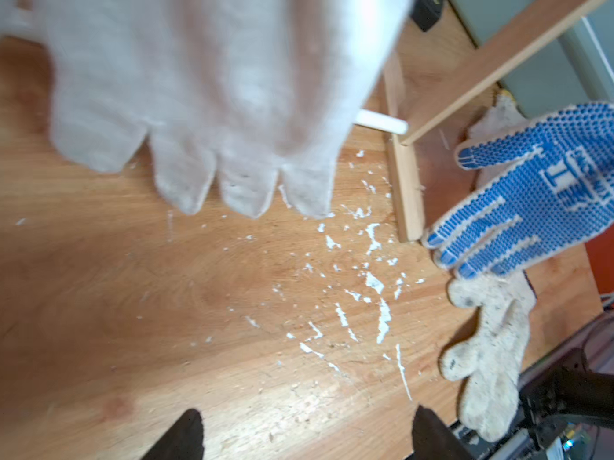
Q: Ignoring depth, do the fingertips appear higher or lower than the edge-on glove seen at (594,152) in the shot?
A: In the shot, the fingertips appear lower than the edge-on glove seen at (594,152).
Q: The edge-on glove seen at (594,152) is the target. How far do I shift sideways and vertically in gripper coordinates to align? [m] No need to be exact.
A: It's 0.22 metres to the right and 0.05 metres up in the gripper's frame.
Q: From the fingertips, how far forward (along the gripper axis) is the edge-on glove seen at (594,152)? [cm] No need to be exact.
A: Close to 17 centimetres.
